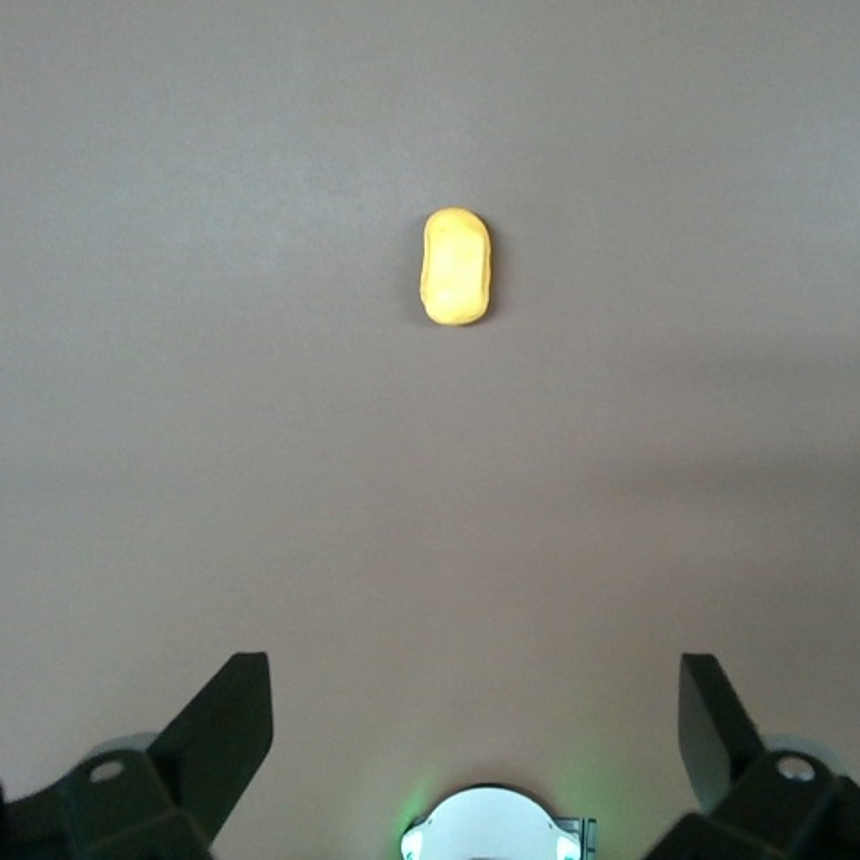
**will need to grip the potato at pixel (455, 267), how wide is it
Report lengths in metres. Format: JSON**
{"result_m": 0.056}

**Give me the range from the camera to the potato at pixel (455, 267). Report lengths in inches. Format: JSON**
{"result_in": 21.5}

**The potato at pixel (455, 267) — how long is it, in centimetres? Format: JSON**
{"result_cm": 9.3}

